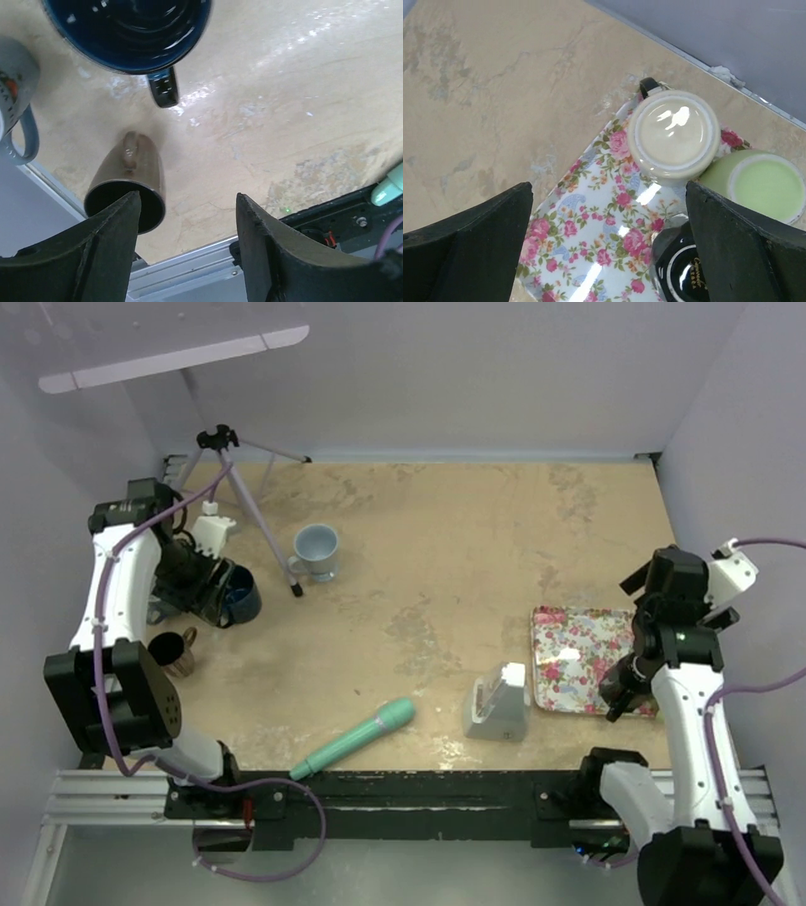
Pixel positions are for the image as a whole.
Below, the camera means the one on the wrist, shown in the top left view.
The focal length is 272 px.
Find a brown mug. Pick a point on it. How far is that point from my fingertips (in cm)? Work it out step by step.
Where the fingertips would meet: pixel (188, 197), depth ≈ 14.8 cm
Brown mug: pixel (130, 176), depth ≈ 20.9 cm
Ahead = object depth - fingertip depth = 20.9 - 14.8 = 6.1 cm
Right of the fingertips ≈ -4.8 cm
Down from the fingertips ≈ -0.6 cm
Straight-line distance = √(ahead² + right² + down²) = √(6.1² + (-4.8)² + (-0.6)²) = 7.8 cm
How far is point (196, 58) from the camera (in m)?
0.242
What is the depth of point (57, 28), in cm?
14.4
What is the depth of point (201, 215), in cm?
36.3
